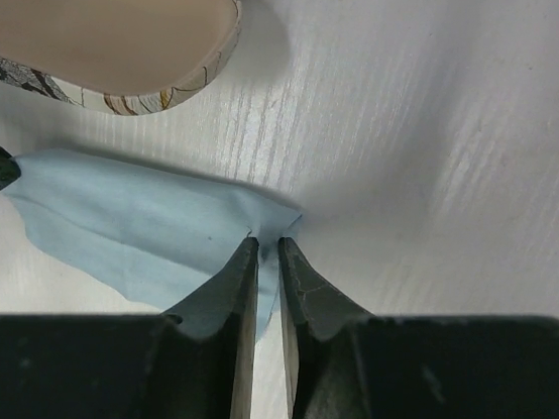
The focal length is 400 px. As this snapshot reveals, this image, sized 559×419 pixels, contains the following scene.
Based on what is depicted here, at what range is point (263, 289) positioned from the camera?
16.5 centimetres

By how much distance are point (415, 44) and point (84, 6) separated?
0.113 meters

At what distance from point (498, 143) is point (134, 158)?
139mm

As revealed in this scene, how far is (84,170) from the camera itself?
164 mm

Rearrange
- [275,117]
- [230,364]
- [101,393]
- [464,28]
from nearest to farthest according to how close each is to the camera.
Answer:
[101,393]
[230,364]
[464,28]
[275,117]

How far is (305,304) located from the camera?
85 mm

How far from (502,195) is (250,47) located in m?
0.099

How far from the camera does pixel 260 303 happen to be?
0.169 meters

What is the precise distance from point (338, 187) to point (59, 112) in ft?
0.417

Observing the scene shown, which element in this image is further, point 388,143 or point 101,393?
point 388,143

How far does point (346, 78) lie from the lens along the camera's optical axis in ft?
0.432

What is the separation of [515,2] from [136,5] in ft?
0.389

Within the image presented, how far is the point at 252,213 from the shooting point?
155 mm

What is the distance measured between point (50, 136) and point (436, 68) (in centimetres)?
16.4

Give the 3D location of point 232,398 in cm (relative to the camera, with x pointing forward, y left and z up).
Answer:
(6.5, 0.8, -3.1)

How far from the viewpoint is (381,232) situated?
5.78 inches

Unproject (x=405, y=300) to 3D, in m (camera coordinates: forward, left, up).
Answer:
(0.154, -0.049, -0.035)

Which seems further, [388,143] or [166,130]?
[166,130]

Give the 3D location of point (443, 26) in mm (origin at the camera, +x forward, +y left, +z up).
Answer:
(118, -50, 56)

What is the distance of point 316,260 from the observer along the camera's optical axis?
6.27 inches

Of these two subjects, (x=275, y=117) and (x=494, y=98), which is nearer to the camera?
(x=494, y=98)

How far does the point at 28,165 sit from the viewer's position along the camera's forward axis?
0.167 meters

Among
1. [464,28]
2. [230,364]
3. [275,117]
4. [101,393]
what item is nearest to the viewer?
[101,393]
